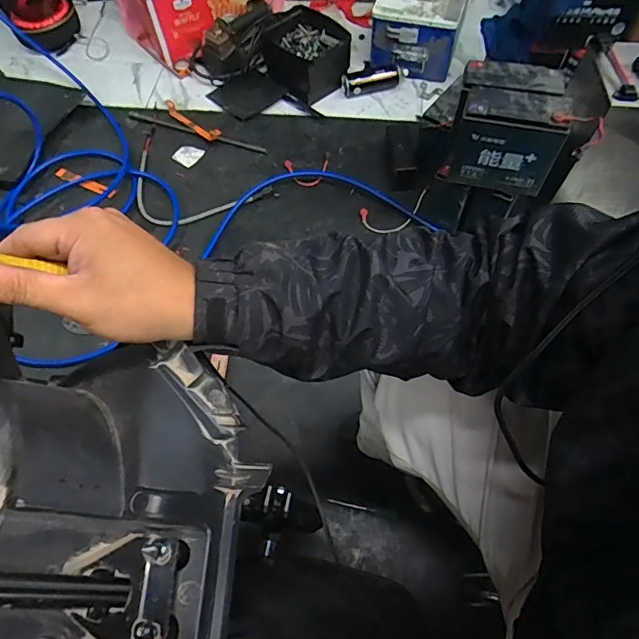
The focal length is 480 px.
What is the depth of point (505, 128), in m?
0.86
